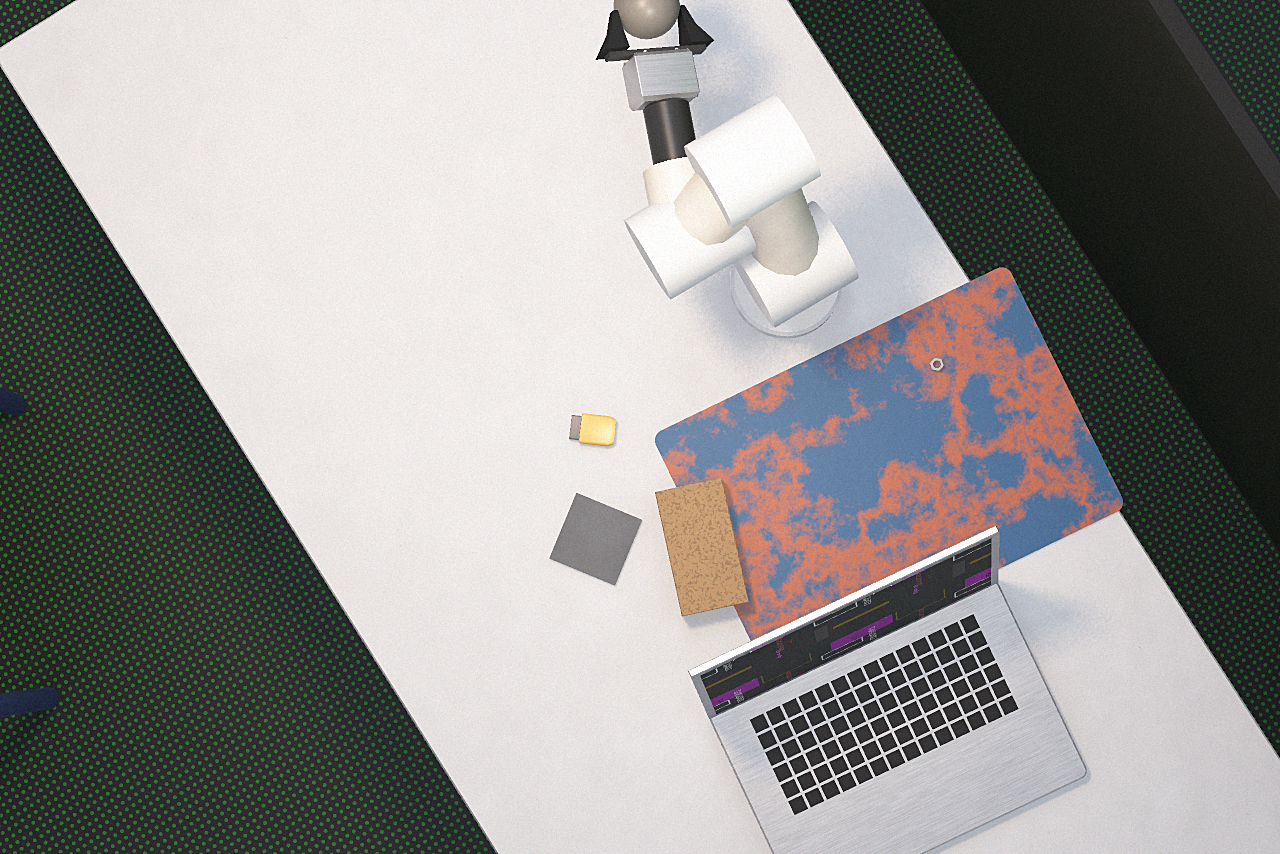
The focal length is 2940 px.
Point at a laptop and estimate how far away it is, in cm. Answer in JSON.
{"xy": [891, 713], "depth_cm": 311.2}
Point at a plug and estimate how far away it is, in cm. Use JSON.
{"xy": [593, 429], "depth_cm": 313.3}
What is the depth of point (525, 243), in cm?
315.7
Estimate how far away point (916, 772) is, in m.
3.109
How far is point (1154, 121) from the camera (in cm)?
309.0
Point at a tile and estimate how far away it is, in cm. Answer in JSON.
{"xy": [595, 539], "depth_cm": 313.3}
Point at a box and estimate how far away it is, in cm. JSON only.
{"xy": [701, 547], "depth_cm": 310.3}
